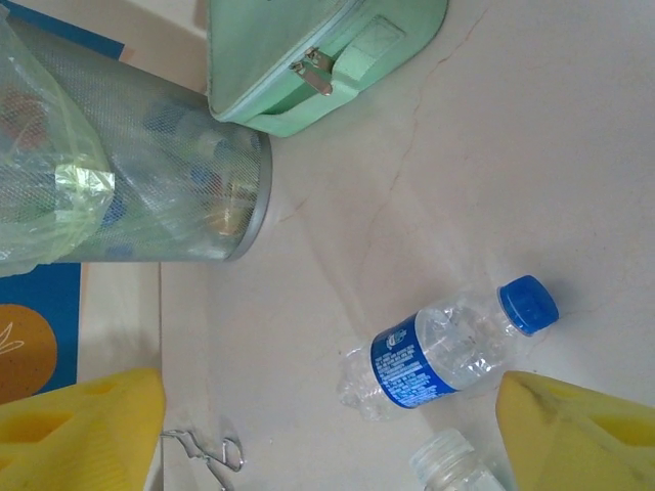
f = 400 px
**Question:** I need to know if the bin at (175, 175) is closer than 67 centimetres to the camera.
**Answer:** Yes

**Question:** Guess how far the blue-capped bottle at (450, 348) is from the lens. In centimeters, please. Digits only.
**Answer:** 23.5

**Question:** Say the depth of the point at (277, 38). In centimeters, please. Digits only.
**Answer:** 33.9

**Question:** Could you tell me how far apart the blue-capped bottle at (450, 348) and the point at (277, 38) really are? In centimeters, please. Digits only.
**Answer:** 28.2

**Question:** Taking depth into account, what's the distance between the point at (87, 140) and the point at (373, 358)? In centimeters, please. Digits only.
**Answer:** 30.1

**Question:** distance the point at (151, 19) and the bin at (175, 175)
In centimeters, please. Digits only.
**Answer:** 33.1

